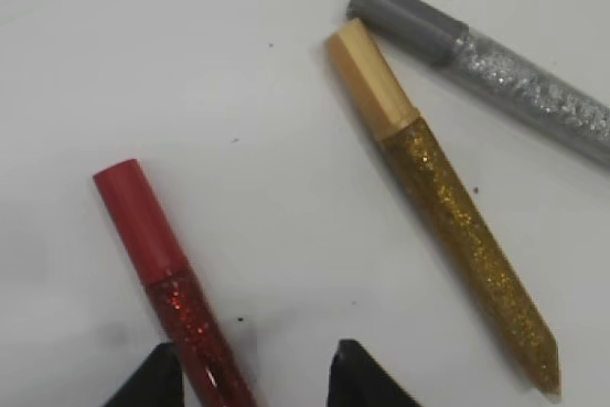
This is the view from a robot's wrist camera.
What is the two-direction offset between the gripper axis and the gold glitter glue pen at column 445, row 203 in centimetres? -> 5.6cm right and 1.9cm up
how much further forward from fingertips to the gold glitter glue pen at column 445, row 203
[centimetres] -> 4.5cm
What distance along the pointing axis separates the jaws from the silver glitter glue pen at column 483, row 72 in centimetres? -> 6.0cm
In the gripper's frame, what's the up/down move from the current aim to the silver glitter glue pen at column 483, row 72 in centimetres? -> 5.3cm up
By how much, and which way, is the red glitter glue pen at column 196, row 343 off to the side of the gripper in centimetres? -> 1.5cm left
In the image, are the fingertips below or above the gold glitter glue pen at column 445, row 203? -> below
